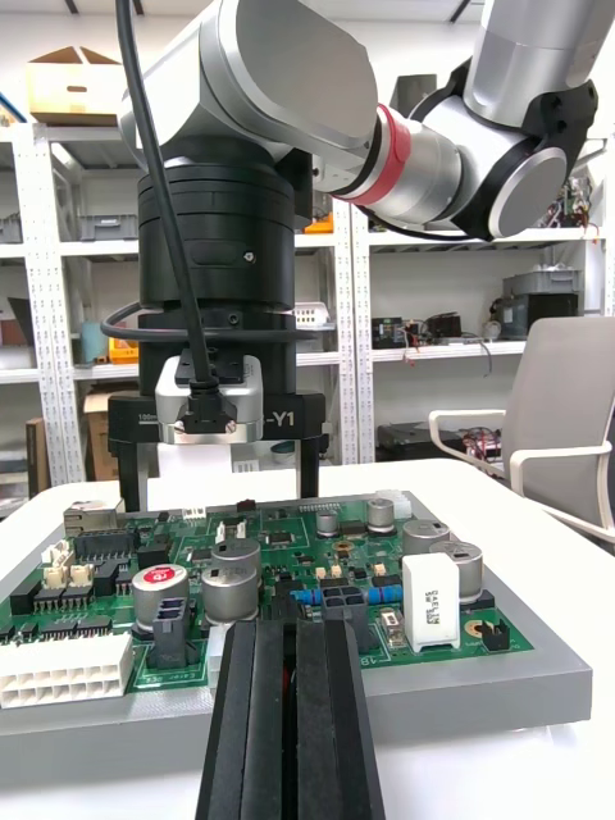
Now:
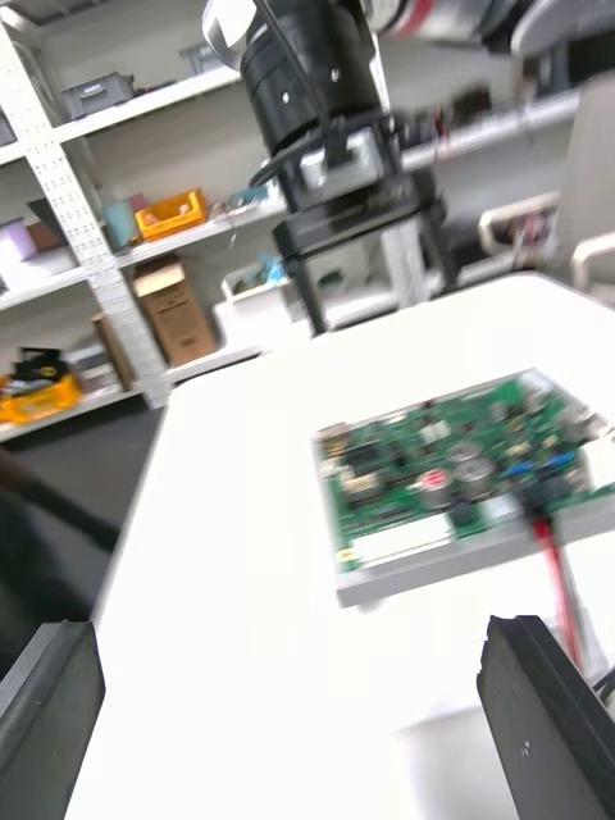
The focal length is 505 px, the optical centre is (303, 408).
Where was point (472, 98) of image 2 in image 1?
[444, 322]
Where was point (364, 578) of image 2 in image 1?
out of view
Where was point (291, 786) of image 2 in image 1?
out of view
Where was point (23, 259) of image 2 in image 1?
out of view
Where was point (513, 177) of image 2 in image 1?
[472, 395]
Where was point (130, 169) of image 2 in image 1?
[121, 298]
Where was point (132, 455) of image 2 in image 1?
hidden
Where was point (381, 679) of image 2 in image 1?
out of view
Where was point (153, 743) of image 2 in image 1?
out of view
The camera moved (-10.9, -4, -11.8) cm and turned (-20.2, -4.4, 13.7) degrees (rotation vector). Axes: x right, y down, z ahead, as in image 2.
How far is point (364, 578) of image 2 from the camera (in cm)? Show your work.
Match in image 1: out of view, so can't triangulate
Depth: about 27.3 cm
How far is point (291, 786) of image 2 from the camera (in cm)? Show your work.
Match in image 1: out of view, so can't triangulate
Depth: about 33.2 cm
